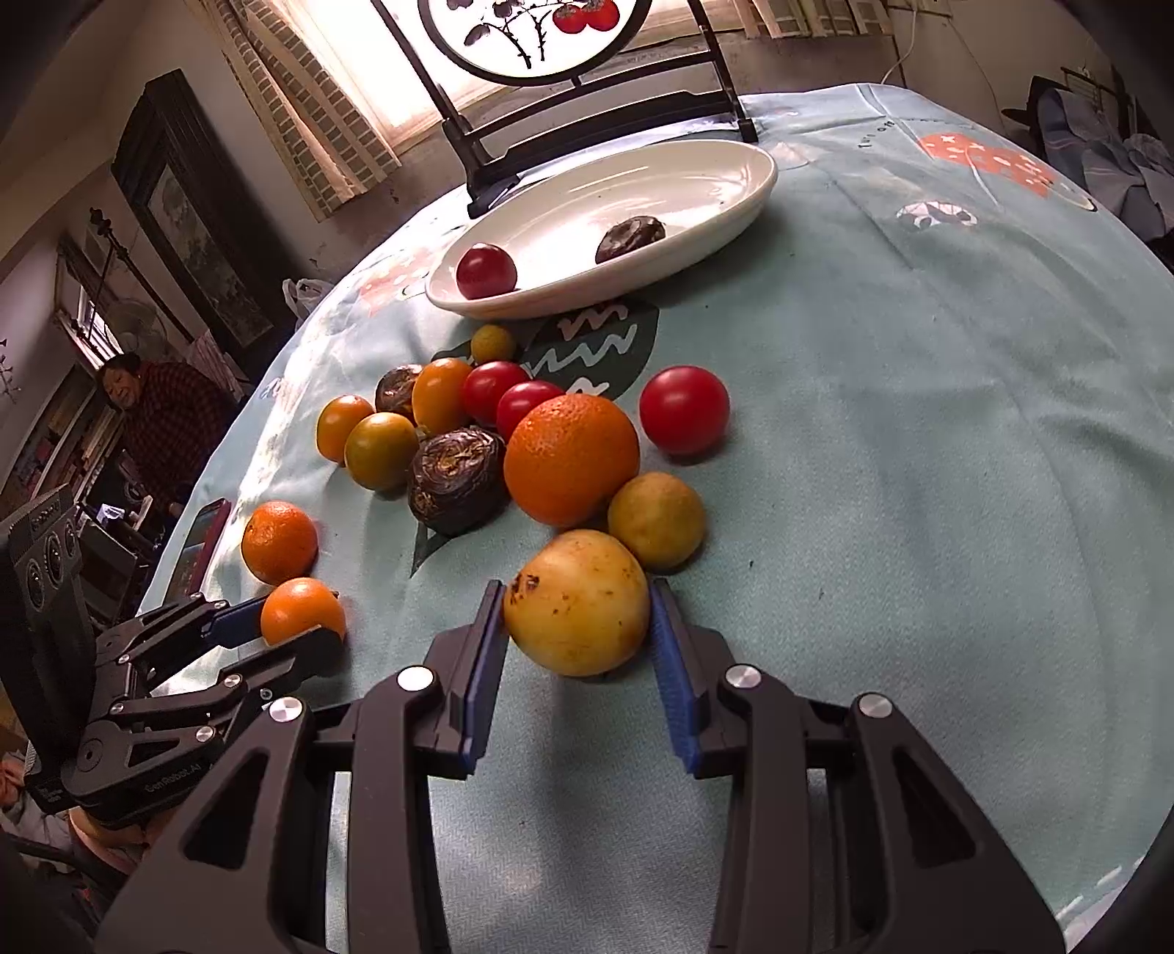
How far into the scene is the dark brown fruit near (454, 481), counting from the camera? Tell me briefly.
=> In camera coordinates, the dark brown fruit near (454, 481) has a depth of 16.6 cm.
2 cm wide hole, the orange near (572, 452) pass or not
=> No
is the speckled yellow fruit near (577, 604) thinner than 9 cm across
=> Yes
